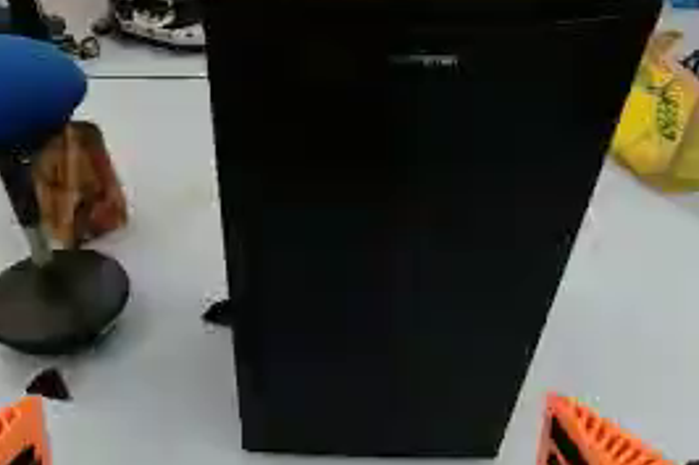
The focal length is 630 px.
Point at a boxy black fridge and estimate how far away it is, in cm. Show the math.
Position in the image: (421, 198)
Edges: (219, 185), (595, 185)
Span in pixels = 595 - 219 = 376 px
True span ≈ 44.3 cm
Depth = focal length · true span / span in pixels = 630 · 44.3 / 376 = 74.2 cm
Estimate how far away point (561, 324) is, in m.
1.336
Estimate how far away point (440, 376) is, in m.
0.961
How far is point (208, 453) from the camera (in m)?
1.113
